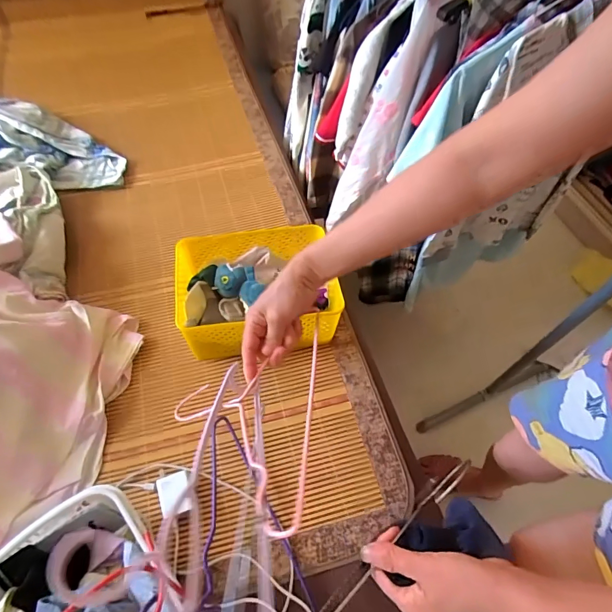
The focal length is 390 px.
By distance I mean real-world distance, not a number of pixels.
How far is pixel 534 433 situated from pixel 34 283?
2.765 ft

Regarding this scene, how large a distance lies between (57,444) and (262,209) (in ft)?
2.009

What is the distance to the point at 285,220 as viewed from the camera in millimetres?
899

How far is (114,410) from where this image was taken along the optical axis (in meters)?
0.641

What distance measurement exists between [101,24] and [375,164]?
103.1 cm

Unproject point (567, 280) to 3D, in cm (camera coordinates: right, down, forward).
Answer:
(88.0, -8.4, 137.8)

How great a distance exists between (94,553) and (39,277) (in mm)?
489

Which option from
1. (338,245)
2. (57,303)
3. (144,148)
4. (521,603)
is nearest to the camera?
(521,603)

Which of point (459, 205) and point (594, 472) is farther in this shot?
point (594, 472)

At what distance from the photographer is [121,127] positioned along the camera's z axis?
3.469 feet

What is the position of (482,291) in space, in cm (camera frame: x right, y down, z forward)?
(61.4, -4.7, 140.9)

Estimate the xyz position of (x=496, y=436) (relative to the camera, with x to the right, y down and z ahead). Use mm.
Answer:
(523, 363, 1099)

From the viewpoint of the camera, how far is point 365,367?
2.323 ft

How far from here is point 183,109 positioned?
1067 mm

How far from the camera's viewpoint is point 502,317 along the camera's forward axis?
1.409m

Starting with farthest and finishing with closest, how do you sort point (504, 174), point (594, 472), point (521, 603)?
point (594, 472)
point (504, 174)
point (521, 603)

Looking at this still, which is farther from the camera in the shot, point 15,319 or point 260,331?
point 15,319

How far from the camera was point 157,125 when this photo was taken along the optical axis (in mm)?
1081

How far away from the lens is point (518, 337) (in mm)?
1399

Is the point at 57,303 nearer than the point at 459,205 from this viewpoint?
No

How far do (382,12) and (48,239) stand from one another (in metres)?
0.735

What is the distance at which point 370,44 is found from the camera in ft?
2.145

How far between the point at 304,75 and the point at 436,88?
288 millimetres
